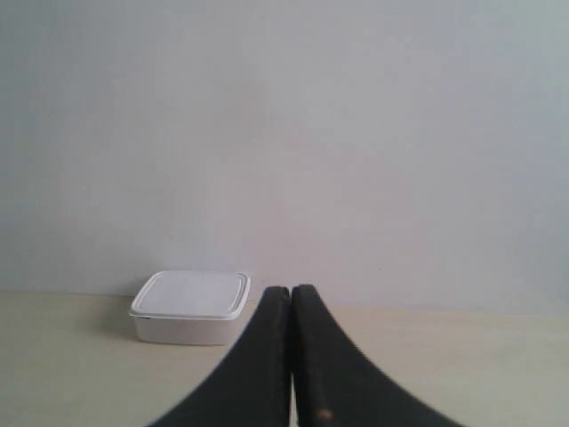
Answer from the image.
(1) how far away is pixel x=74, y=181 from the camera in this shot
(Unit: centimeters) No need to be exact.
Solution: The depth is 78 centimeters.
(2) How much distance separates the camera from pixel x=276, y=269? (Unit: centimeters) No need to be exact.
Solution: Maybe 79 centimeters.
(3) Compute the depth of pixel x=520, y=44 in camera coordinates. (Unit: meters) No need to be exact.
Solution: Estimated at 0.61 meters.
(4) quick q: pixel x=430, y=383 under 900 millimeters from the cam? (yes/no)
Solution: Yes
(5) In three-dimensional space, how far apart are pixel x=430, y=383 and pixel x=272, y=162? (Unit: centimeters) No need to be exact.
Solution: They're about 40 centimeters apart.
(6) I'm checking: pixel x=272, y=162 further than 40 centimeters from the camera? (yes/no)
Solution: Yes
